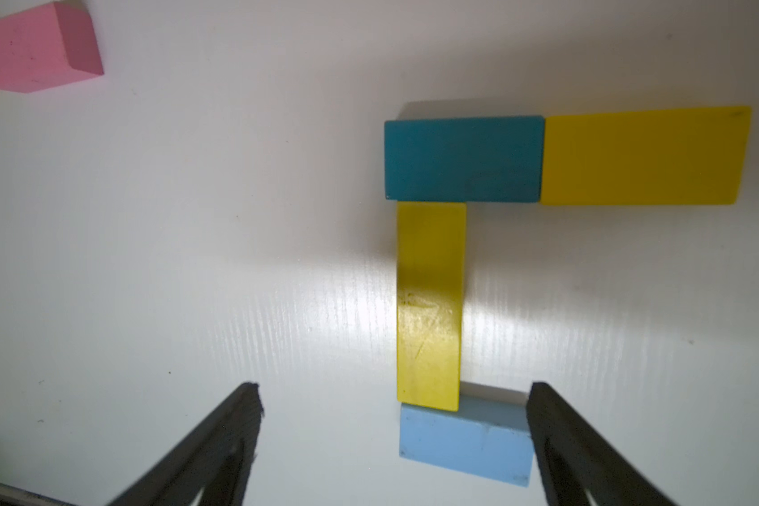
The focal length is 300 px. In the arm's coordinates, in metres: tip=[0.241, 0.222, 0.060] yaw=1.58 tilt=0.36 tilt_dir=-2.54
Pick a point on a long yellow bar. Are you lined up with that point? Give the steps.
Long yellow bar: at (429, 304)
Going straight down, the gripper lands at: (409, 338)
Error right in the image ≈ 0.008 m
Error up in the image ≈ 0.016 m
Image right, in the arm's axes = (cos(yaw), sin(yaw)) = (cos(1.58), sin(1.58)) = (-0.009, 1.000)
Image up, in the arm's axes = (-sin(yaw), cos(yaw)) = (-1.000, -0.009)
Move = error right × image right + error up × image up = 0.008 × (-0.009, 1.000) + 0.016 × (-1.000, -0.009) = (-0.016, 0.008) m
New position = tip + move = (0.241, 0.222) + (-0.016, 0.008) = (0.225, 0.230) m
Length of the move = √((-0.016)² + 0.008²) = 0.018 m
Lined up (within 0.02 m)? 0.018 < 0.02, so yes
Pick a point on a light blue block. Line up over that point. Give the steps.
Light blue block: at (466, 439)
Going straight down, the gripper lands at: (409, 338)
Error right in the image ≈ 0.027 m
Error up in the image ≈ -0.045 m
Image right, in the arm's axes = (cos(yaw), sin(yaw)) = (cos(1.58), sin(1.58)) = (-0.009, 1.000)
Image up, in the arm's axes = (-sin(yaw), cos(yaw)) = (-1.000, -0.009)
Move = error right × image right + error up × image up = 0.027 × (-0.009, 1.000) + (-0.045) × (-1.000, -0.009) = (0.045, 0.027) m
New position = tip + move = (0.241, 0.222) + (0.045, 0.027) = (0.286, 0.249) m
Length of the move = √(0.045² + 0.027²) = 0.052 m
Lined up before moving (within 0.02 m)? 0.052 ≥ 0.02, so no
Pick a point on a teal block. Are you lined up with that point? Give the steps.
Teal block: at (463, 160)
Going straight down, the gripper lands at: (409, 338)
Error right in the image ≈ 0.021 m
Error up in the image ≈ 0.073 m
Image right, in the arm's axes = (cos(yaw), sin(yaw)) = (cos(1.58), sin(1.58)) = (-0.009, 1.000)
Image up, in the arm's axes = (-sin(yaw), cos(yaw)) = (-1.000, -0.009)
Move = error right × image right + error up × image up = 0.021 × (-0.009, 1.000) + 0.073 × (-1.000, -0.009) = (-0.073, 0.020) m
New position = tip + move = (0.241, 0.222) + (-0.073, 0.020) = (0.168, 0.242) m
Length of the move = √((-0.073)² + 0.020²) = 0.076 m
Lined up (within 0.02 m)? 0.076 ≥ 0.02, so no
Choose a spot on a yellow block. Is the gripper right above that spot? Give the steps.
Yellow block: at (644, 156)
Going straight down, the gripper lands at: (409, 338)
Error right in the image ≈ 0.082 m
Error up in the image ≈ 0.073 m
Image right, in the arm's axes = (cos(yaw), sin(yaw)) = (cos(1.58), sin(1.58)) = (-0.009, 1.000)
Image up, in the arm's axes = (-sin(yaw), cos(yaw)) = (-1.000, -0.009)
Move = error right × image right + error up × image up = 0.082 × (-0.009, 1.000) + 0.073 × (-1.000, -0.009) = (-0.074, 0.081) m
New position = tip + move = (0.241, 0.222) + (-0.074, 0.081) = (0.167, 0.303) m
Length of the move = √((-0.074)² + 0.081²) = 0.110 m
Lined up (within 0.02 m)? 0.110 ≥ 0.02, so no
